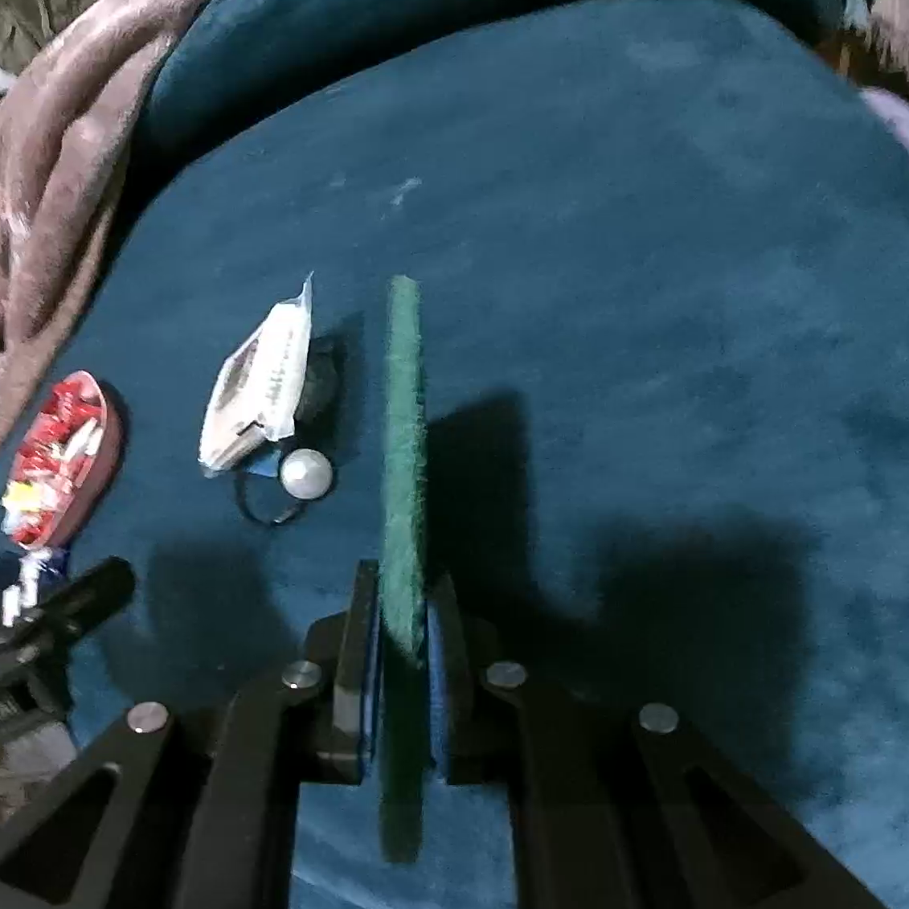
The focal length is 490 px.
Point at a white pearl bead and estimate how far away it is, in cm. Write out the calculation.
Location: (304, 473)
Opposite edges: (280, 474), (332, 474)
Apparent size = 332 - 280 = 52 px
Real size ≈ 2.5 cm
Depth = focal length · real size / apparent size = 490 · 2.5 / 52 = 23.6 cm
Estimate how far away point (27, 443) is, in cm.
35.3
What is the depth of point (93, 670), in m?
0.266
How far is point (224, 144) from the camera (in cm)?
45.2
